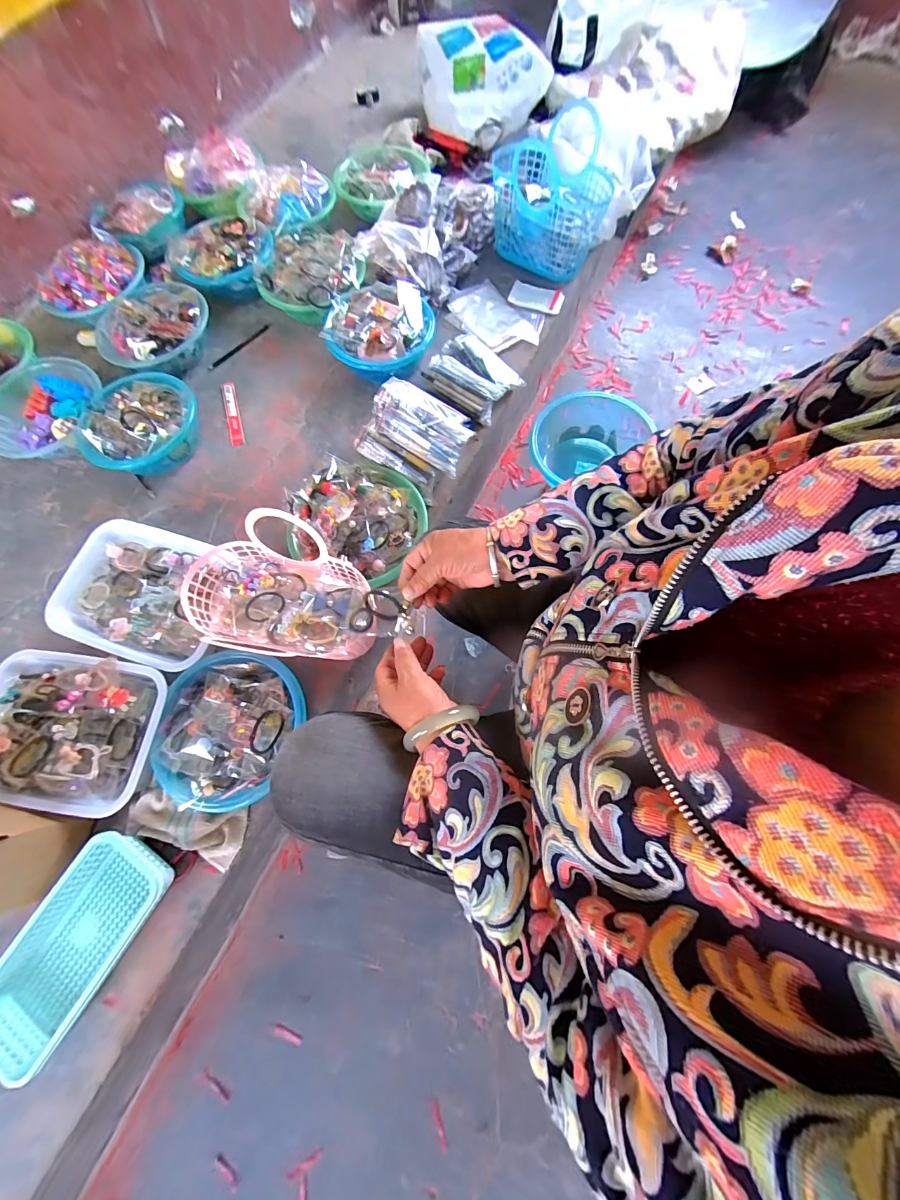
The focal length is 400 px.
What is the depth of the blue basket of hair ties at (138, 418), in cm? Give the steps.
Edges: (77, 428), (199, 428)
Real size ≈ 24.2 cm
Size in the image = 199 - 77 = 122 px
Distance from the camera = focal length × real size / size in the image = 400 × 24.2 / 122 = 79.3 cm
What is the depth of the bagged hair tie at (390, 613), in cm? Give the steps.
Edges: (348, 611), (426, 617)
Real size ≈ 8.7 cm
Size in the image = √((426 - 348)² + (617 - 611)²) = 78 px
Distance from the camera = focal length × real size / size in the image = 400 × 8.7 / 78 = 44.6 cm
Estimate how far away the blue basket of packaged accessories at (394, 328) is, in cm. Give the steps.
Edges: (321, 332), (435, 332)
Real size ≈ 24.4 cm
Size in the image = 435 - 321 = 114 px
Distance from the camera = focal length × real size / size in the image = 400 × 24.4 / 114 = 85.6 cm
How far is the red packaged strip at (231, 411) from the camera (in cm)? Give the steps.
Edges: (226, 382), (239, 447)
Real size ≈ 14.2 cm
Size in the image = √((239 - 226)² + (447 - 382)²) = 66 px
Distance from the camera = focal length × real size / size in the image = 400 × 14.2 / 66 = 86.1 cm
